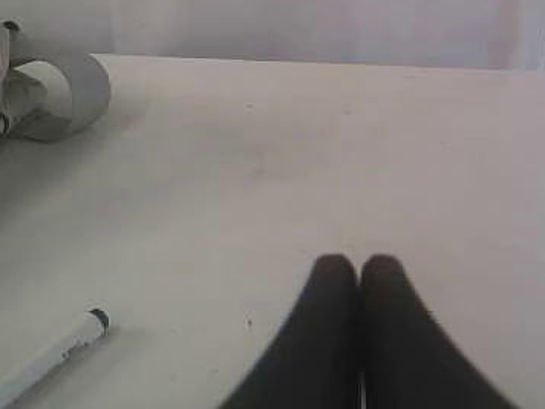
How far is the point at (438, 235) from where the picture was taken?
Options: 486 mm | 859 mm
486 mm
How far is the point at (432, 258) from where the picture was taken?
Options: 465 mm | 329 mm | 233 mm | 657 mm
465 mm
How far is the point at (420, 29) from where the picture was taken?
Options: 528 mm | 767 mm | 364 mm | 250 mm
767 mm
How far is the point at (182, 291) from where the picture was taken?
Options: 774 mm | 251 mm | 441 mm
441 mm
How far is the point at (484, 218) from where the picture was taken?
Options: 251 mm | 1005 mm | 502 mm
502 mm
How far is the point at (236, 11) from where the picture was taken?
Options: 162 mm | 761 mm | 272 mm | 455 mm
761 mm
